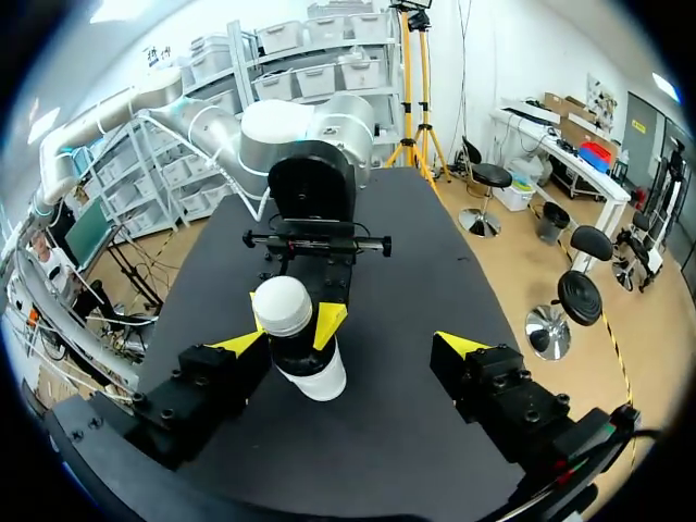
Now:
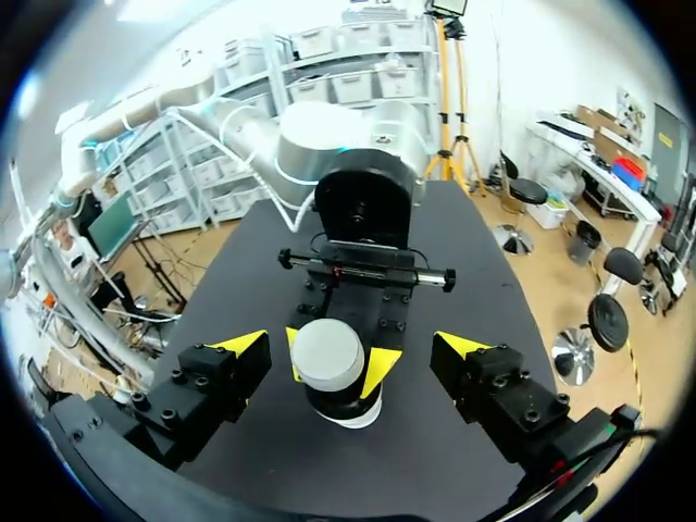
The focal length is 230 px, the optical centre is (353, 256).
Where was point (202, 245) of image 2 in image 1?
[174, 246]
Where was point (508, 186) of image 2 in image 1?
[471, 171]
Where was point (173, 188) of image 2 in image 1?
[143, 191]
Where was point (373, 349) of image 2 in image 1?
[321, 304]
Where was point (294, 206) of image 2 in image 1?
[256, 196]
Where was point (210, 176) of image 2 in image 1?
[178, 176]
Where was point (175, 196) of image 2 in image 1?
[145, 198]
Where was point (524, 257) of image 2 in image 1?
[492, 238]
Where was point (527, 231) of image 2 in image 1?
[494, 213]
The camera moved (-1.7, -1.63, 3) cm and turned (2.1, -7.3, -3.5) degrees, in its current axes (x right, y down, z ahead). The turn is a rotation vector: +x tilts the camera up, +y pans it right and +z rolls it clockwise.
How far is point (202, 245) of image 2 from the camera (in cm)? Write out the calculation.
In image 1: (174, 246)
Lens distortion: too large to triangulate
Depth ≈ 200.7 cm
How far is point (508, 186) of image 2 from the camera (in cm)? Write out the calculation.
In image 1: (471, 171)
Lens distortion: too large to triangulate
Depth ≈ 122.4 cm
